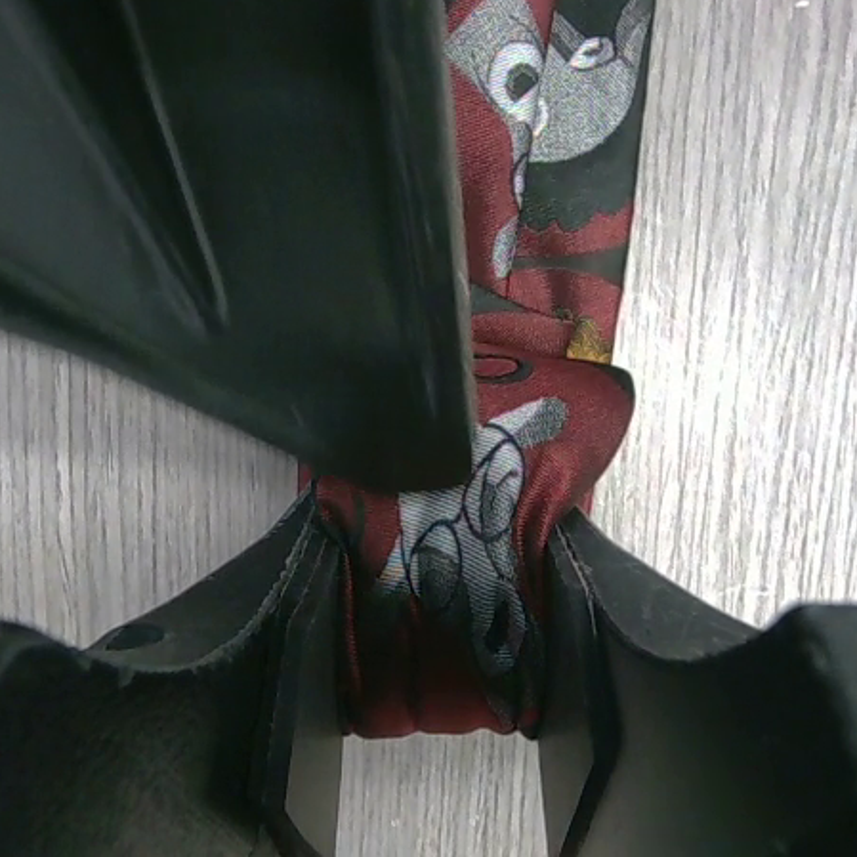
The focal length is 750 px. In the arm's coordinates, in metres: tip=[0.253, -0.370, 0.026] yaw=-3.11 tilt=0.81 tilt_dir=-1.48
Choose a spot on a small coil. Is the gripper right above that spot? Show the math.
Small coil: at (453, 571)
Where the gripper would land: (441, 494)
Error right in the picture ≈ 0.005 m
Error up in the picture ≈ -0.005 m
Picture right, in the arm's axes = (cos(yaw), sin(yaw)) = (cos(-3.11), sin(-3.11)) = (-1.000, -0.032)
Picture up, in the arm's axes = (-sin(yaw), cos(yaw)) = (0.032, -1.000)
Move = error right × picture right + error up × picture up = 0.005 × (-1.000, -0.032) + (-0.005) × (0.032, -1.000) = (-0.005, 0.005) m
Goal = tip + move = (0.253, -0.370) + (-0.005, 0.005) = (0.248, -0.365) m
Length of the move = √((-0.005)² + 0.005²) = 0.007 m
Lined up (within 0.02 m)? 0.007 < 0.02, so yes
